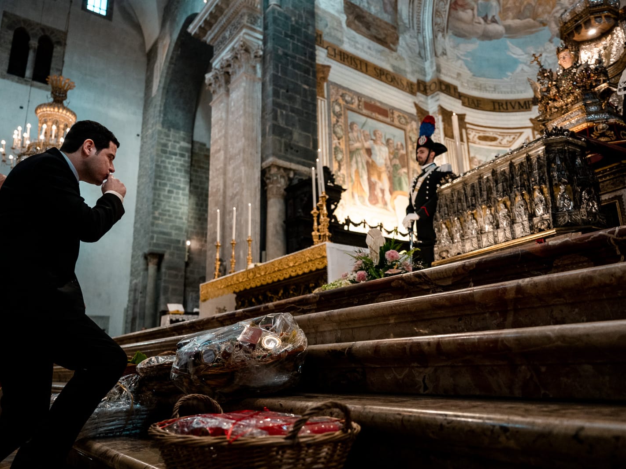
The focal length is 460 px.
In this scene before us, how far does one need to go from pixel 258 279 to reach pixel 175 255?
26.7ft

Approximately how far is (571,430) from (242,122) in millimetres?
8490

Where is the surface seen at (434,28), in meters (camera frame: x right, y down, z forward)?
(3.42, -5.82, 12.77)

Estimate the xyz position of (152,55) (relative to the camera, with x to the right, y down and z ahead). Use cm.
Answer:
(-556, -620, 1589)

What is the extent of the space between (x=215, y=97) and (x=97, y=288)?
7244 mm

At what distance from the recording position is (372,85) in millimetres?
11078

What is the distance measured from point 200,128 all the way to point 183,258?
170 inches

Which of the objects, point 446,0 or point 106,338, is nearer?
point 106,338

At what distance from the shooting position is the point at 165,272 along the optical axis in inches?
518

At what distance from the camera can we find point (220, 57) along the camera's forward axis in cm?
982

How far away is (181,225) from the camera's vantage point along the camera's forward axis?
13817 mm

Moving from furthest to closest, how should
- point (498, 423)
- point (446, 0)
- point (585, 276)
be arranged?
1. point (446, 0)
2. point (585, 276)
3. point (498, 423)

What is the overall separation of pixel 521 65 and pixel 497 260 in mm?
12941

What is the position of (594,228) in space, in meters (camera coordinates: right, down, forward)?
(2.23, -0.05, 3.56)

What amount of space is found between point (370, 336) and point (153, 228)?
12.1 metres

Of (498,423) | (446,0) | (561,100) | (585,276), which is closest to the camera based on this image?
(498,423)

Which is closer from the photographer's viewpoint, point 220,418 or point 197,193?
point 220,418

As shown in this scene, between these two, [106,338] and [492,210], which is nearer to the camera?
[106,338]

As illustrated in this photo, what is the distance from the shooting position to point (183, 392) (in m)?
2.21

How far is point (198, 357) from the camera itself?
205 cm

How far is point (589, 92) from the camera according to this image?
18.6 feet

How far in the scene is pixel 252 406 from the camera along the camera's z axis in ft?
6.49

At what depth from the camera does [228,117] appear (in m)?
9.48
